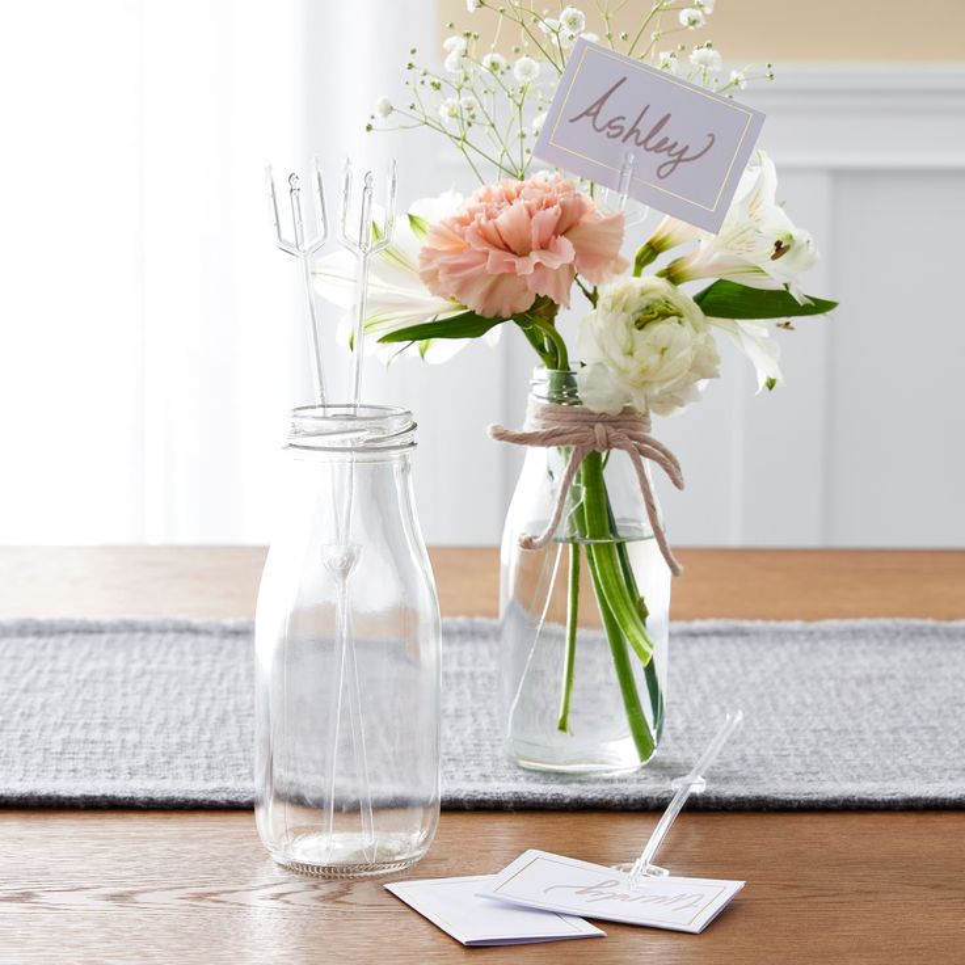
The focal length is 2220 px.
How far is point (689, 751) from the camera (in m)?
0.790
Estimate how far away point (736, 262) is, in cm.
74.1
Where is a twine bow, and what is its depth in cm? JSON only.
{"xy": [595, 441], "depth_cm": 74.0}
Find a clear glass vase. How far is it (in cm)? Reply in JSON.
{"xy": [346, 654], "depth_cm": 67.3}
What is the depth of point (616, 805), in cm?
73.3
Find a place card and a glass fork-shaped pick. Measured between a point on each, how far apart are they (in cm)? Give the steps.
Place card: pixel (611, 893), depth ≈ 66.1 cm
Glass fork-shaped pick: pixel (363, 253), depth ≈ 68.3 cm
Difference across the image ≈ 20.7 cm
Depth difference = 68.3 - 66.1 = 2.2 cm
Total distance = sqrt(difference across the image^2 + depth difference^2) = sqrt(20.7^2 + 2.2^2) = 20.8 cm
